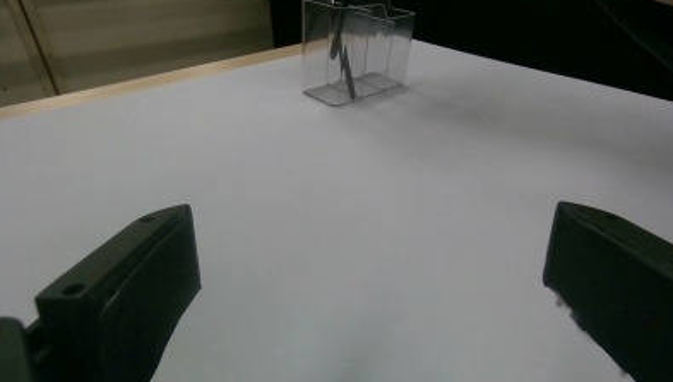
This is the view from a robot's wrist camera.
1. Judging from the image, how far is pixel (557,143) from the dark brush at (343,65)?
Approximately 23.0 cm
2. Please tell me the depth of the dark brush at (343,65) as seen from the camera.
Approximately 39.0 cm
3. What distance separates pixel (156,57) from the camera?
Approximately 149.1 cm
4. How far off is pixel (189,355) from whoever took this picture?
Approximately 16.9 cm
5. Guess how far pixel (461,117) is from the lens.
Approximately 40.9 cm
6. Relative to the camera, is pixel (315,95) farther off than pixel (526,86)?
No
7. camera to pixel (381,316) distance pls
Approximately 19.4 cm
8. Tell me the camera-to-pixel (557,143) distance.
Approximately 37.1 cm
